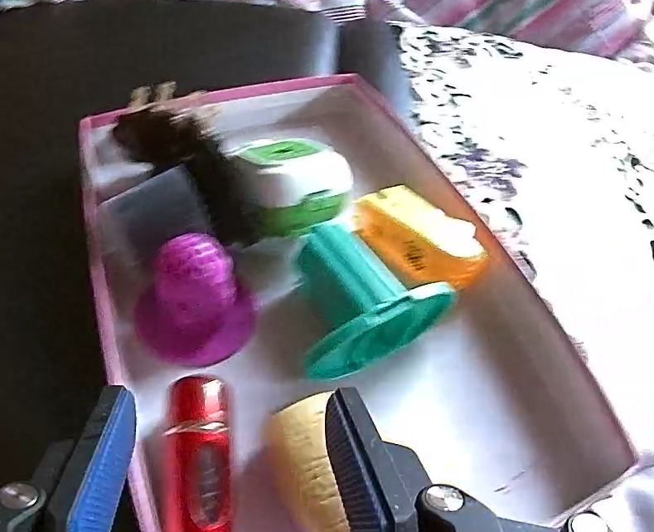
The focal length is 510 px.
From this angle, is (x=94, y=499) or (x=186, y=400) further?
(x=186, y=400)

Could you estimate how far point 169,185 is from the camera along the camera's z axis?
0.730 ft

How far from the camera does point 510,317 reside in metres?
0.25

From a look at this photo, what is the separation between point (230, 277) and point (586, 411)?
0.17 meters

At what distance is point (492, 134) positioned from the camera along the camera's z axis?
380 millimetres

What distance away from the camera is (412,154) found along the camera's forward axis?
0.992ft

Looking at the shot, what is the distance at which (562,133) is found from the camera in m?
0.41

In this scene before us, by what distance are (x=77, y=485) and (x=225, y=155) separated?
0.580 feet

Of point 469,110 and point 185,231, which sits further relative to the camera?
point 469,110

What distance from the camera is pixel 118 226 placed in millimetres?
214

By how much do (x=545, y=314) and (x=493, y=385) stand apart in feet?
0.14

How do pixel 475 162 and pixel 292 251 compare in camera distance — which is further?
pixel 475 162

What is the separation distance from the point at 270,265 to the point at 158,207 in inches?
2.61

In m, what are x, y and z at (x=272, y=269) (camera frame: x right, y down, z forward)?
(-0.028, 0.002, 0.257)

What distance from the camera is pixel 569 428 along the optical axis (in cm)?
21.3

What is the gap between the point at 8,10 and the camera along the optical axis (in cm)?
48.3

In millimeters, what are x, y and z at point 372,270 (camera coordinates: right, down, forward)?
(20, 2, 218)
